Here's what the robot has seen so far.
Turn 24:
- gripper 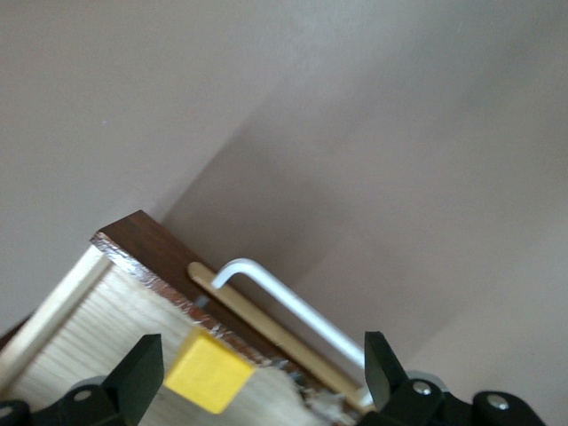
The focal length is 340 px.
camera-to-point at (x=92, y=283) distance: 10.8 inches
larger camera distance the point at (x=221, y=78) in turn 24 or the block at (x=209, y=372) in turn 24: the point at (x=221, y=78) in turn 24
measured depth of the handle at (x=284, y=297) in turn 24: 10.3 inches
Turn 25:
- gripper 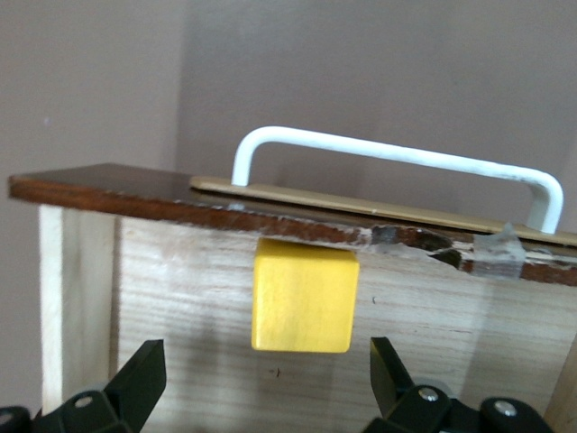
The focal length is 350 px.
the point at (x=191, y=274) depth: 8.0 inches
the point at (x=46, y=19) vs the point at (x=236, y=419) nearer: the point at (x=236, y=419)
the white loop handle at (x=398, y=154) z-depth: 6.5 inches
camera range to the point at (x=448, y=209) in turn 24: 15.7 inches
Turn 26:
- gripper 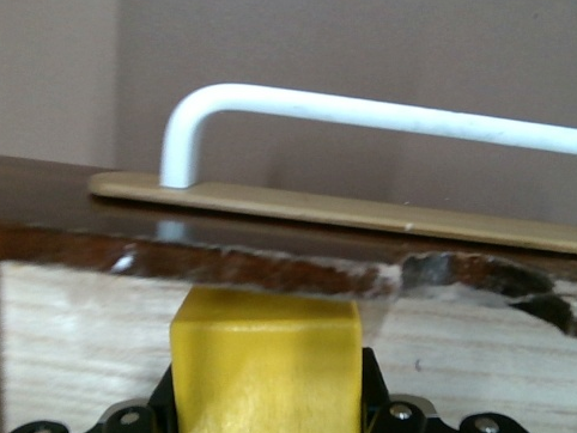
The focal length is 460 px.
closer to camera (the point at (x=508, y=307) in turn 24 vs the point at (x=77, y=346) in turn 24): the point at (x=77, y=346) in turn 24
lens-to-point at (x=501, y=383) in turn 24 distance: 18.1 inches
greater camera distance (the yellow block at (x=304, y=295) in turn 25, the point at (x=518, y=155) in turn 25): the point at (x=518, y=155) in turn 25
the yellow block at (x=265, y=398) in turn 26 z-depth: 4.9 inches
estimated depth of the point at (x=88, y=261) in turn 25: 6.9 inches
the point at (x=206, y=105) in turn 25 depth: 11.5 inches
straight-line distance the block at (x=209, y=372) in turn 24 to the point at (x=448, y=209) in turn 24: 12.3 inches
